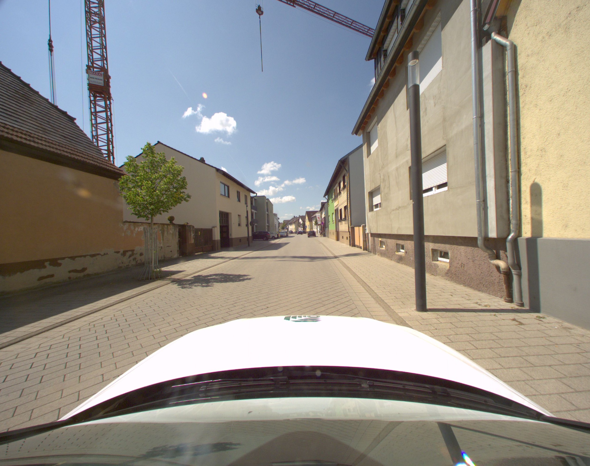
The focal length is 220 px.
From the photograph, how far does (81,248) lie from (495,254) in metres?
12.3

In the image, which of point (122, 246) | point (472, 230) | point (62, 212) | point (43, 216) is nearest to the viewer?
point (472, 230)

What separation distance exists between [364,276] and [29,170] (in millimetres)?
10610

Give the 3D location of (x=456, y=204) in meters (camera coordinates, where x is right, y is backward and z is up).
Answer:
(3.56, -5.01, 0.61)

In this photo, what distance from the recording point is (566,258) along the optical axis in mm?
3026

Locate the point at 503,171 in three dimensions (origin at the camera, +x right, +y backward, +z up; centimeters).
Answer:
(373, -403, 109)

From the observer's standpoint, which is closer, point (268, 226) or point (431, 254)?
point (431, 254)

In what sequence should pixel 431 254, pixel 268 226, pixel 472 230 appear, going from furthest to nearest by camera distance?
1. pixel 268 226
2. pixel 431 254
3. pixel 472 230

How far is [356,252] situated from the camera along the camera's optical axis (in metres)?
13.2

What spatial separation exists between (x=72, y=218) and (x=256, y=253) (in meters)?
9.58

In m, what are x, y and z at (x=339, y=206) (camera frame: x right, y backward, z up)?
(4.34, -23.61, 2.64)

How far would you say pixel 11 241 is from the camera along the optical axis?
20.3 ft

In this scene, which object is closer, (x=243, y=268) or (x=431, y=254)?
(x=431, y=254)

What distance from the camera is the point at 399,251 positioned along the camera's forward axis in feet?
29.2

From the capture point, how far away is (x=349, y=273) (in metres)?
7.42

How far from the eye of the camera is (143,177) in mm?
7484

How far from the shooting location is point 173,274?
27.6 ft

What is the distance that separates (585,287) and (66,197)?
1284 centimetres

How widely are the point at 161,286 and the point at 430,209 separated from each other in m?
8.06

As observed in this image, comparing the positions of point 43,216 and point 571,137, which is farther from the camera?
point 43,216

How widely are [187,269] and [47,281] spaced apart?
401 centimetres

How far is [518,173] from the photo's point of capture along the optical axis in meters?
3.73

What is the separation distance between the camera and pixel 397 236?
28.4 ft
